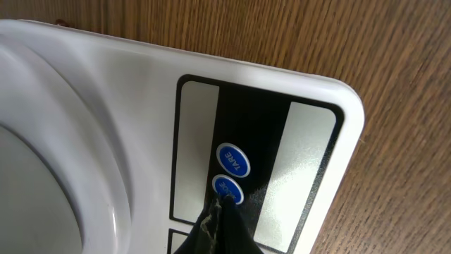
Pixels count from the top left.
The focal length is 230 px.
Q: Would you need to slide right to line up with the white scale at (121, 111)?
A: no
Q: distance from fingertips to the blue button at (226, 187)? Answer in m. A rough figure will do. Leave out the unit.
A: 0.01
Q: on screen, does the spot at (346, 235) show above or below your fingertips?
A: below
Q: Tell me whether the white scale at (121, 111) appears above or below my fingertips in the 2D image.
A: above
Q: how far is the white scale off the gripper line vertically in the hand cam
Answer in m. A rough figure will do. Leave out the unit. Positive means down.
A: -0.04
